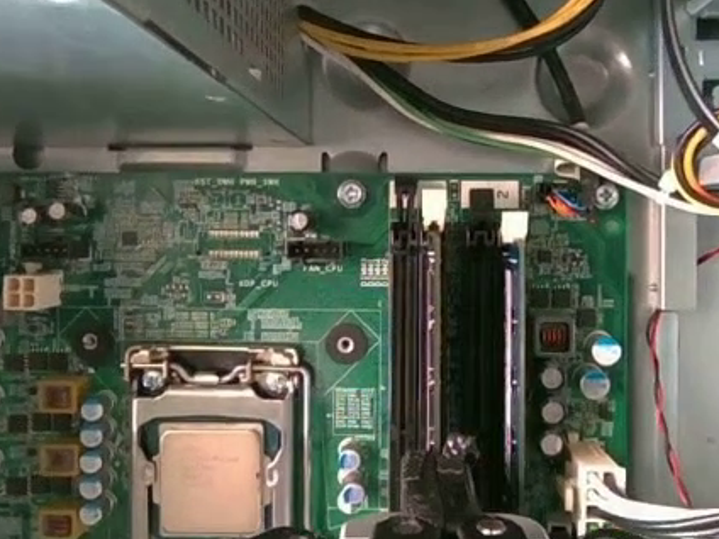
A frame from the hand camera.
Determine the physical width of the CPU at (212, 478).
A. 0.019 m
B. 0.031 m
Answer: B
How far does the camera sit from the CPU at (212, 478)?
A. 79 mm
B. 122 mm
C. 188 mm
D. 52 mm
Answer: C
